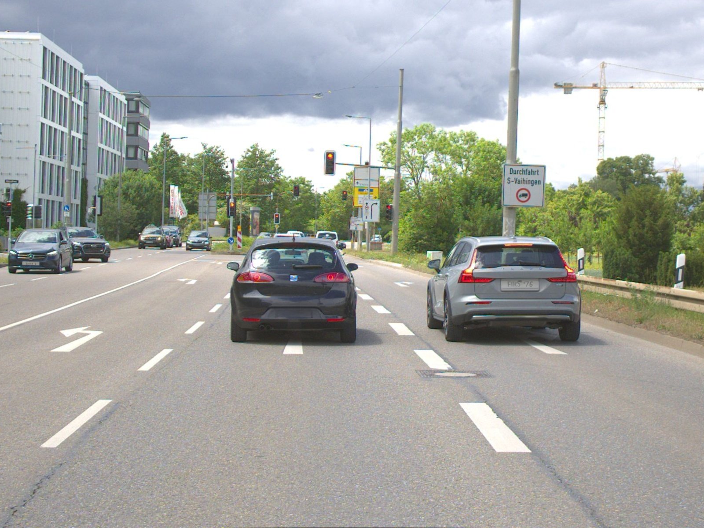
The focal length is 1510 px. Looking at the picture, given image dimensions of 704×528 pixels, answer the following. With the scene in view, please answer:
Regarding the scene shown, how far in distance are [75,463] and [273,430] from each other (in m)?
2.16

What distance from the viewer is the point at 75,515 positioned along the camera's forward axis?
8.20m

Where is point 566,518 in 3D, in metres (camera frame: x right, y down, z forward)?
(1.16, 1.37, 8.18)

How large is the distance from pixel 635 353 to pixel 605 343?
1777mm

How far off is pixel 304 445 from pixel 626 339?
11.9 m

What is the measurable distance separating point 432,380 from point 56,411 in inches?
175

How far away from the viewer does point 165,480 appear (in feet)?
30.4

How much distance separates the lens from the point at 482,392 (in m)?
14.4

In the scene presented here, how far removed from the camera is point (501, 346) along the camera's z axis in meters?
20.0

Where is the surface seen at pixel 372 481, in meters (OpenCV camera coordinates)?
(0.13, 1.34, 9.37)

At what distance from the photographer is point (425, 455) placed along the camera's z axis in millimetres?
10571

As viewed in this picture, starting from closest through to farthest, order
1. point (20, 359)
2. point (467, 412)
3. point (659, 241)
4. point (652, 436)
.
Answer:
point (652, 436)
point (467, 412)
point (20, 359)
point (659, 241)

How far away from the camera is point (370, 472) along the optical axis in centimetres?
976

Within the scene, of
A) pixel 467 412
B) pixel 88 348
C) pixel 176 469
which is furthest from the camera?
pixel 88 348

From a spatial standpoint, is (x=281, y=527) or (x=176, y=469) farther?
(x=176, y=469)

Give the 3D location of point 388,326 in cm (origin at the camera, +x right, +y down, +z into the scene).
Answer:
(60, 101, 2451)

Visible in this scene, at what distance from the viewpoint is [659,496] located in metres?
8.83

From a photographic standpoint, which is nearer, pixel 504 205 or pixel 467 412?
pixel 467 412

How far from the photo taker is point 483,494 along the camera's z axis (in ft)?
29.1

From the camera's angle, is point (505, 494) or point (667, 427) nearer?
point (505, 494)

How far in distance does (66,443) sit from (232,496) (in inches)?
94.9

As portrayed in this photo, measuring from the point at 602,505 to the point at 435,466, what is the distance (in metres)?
1.59

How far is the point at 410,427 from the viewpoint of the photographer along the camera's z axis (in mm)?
11904
